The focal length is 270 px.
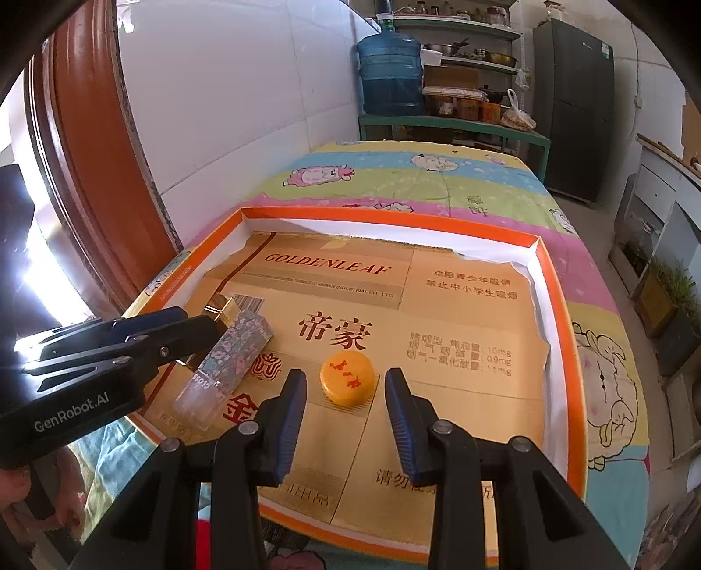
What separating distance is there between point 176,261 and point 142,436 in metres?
0.212

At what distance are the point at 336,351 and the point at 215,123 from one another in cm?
37.7

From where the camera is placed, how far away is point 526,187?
0.340 meters

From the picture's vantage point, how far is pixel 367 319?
17.5 cm

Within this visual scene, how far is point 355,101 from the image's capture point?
843mm

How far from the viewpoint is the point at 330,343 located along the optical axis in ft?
0.543

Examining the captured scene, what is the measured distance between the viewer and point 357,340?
6.52 inches

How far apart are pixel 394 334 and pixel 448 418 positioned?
0.062 metres

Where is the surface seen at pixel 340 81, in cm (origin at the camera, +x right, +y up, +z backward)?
(-2.7, 75.3, -66.9)

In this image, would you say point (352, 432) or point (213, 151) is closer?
point (352, 432)

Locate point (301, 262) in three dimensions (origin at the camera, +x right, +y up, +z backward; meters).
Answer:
(-0.041, 0.038, -0.230)

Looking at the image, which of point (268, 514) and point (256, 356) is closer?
point (268, 514)

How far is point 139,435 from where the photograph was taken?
128 mm

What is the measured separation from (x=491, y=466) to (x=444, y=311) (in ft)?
0.403

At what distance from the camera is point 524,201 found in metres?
0.302

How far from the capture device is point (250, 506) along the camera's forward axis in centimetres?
4.8

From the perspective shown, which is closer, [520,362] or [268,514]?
[268,514]
